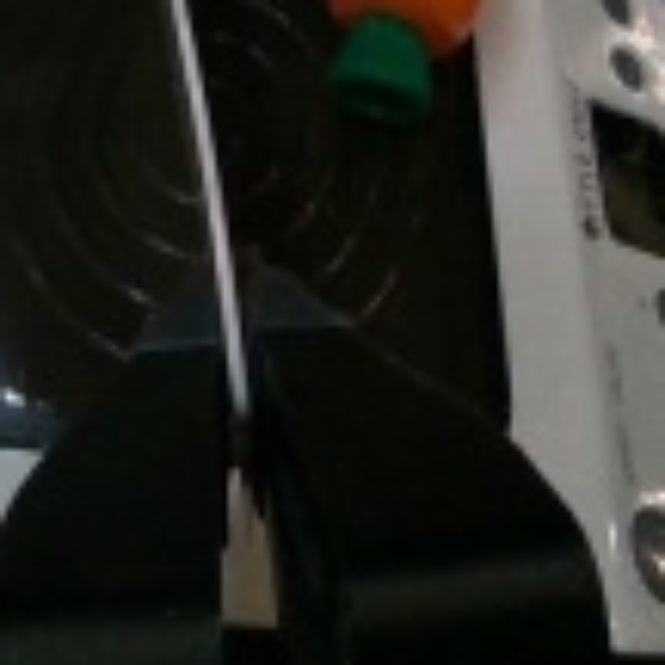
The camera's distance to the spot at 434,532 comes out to 8.2 cm.
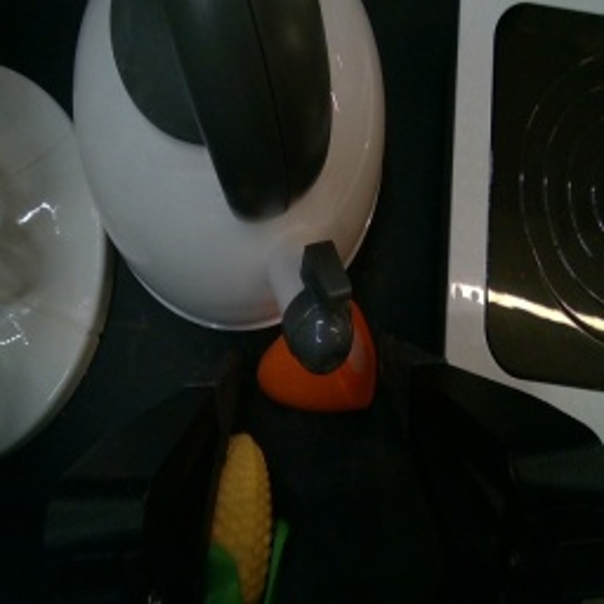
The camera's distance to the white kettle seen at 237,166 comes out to 7.9 cm.
